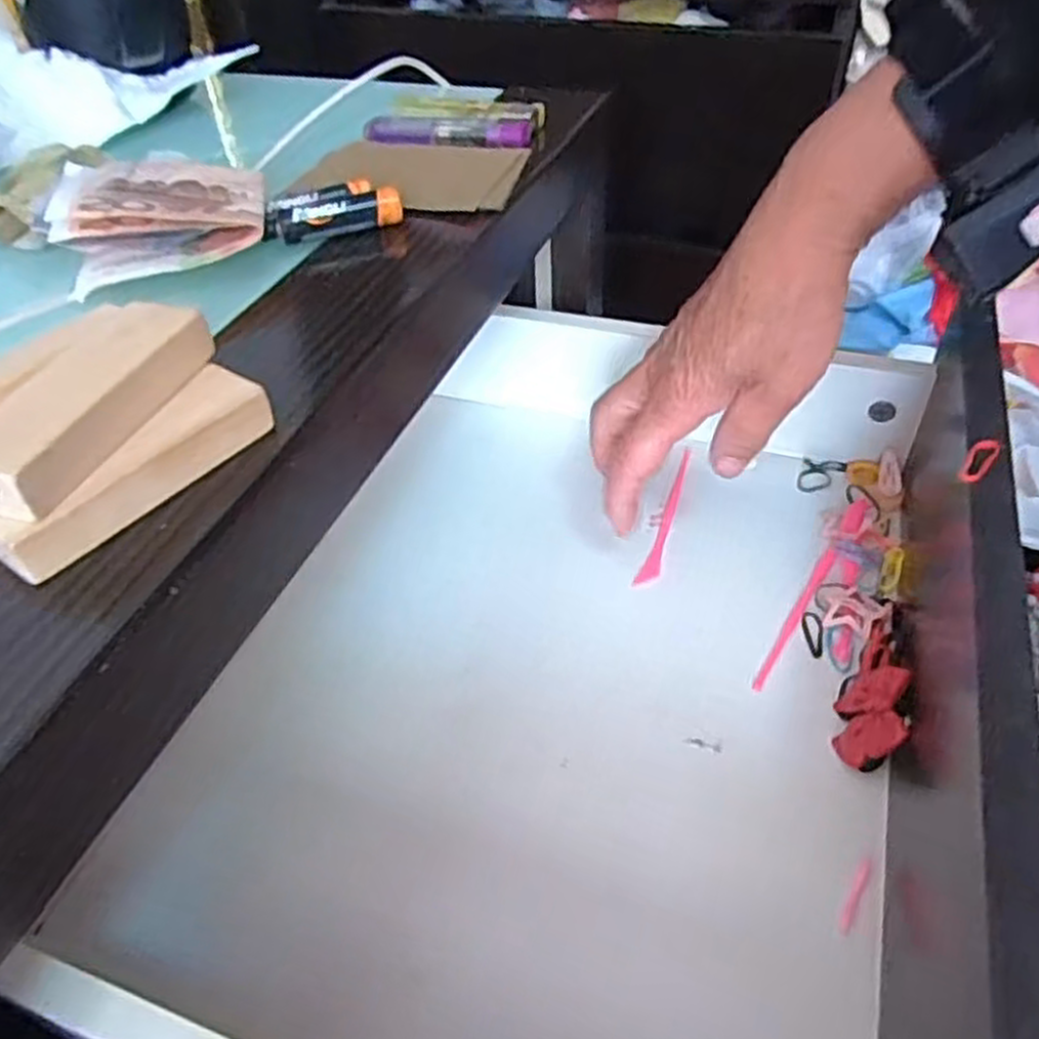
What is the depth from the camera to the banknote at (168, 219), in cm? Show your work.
Edges: (46, 240), (263, 177)
True size parallel to the image plane ≈ 8.6 cm
Apparent size = √((263 − 46)² + (240 − 177)²) = 226 px
Focal length ≈ 810 px
Distance from the camera = focal length × true size / apparent size = 810 × 8.6 / 226 = 30.8 cm
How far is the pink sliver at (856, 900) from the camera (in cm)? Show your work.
Edges: (869, 859), (841, 933)
True size parallel to the image plane ≈ 2.9 cm
Apparent size = √((869 − 841)² + (933 − 859)²) = 79 px
Distance from the camera = focal length × true size / apparent size = 810 × 2.9 / 79 = 29.7 cm
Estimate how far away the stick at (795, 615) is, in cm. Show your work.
Edges: (866, 499), (752, 689)
True size parallel to the image plane ≈ 10.6 cm
Apparent size = √((866 − 752)² + (689 − 499)²) = 222 px
Distance from the camera = focal length × true size / apparent size = 810 × 10.6 / 222 = 38.7 cm
